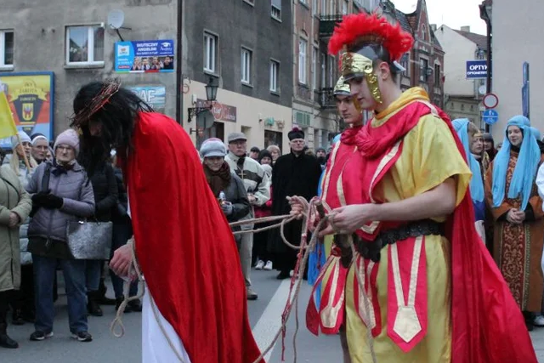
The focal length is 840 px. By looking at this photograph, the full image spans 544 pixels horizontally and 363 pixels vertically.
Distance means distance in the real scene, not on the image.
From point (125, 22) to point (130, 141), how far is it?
22.7 metres

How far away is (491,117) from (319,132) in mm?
19125

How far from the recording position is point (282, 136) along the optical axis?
35469 millimetres

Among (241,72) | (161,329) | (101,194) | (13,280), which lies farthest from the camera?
(241,72)

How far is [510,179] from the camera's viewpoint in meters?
8.09

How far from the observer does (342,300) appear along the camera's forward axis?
3515mm

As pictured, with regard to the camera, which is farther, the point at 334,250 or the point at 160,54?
the point at 160,54

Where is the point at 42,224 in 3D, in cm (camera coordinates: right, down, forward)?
(-209, 39, 761)

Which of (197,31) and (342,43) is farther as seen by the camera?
(197,31)

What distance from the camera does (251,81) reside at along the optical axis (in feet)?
104

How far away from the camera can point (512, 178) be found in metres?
8.04

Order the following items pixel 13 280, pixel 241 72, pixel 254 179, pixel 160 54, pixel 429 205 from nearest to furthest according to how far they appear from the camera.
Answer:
pixel 429 205
pixel 13 280
pixel 254 179
pixel 160 54
pixel 241 72

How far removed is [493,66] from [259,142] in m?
10.9

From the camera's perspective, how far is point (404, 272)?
315cm

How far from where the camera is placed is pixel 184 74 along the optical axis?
84.0 ft

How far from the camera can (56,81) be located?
2595cm

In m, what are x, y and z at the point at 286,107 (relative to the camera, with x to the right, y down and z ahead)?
(0.59, -3.14, 35.79)

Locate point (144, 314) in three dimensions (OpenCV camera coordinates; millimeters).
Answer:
(-572, 596, 3764)

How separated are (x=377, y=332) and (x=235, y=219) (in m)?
6.78

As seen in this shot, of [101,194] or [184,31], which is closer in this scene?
[101,194]

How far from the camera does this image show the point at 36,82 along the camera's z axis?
85.1 feet

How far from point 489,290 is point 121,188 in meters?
6.46

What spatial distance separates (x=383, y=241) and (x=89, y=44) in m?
23.8
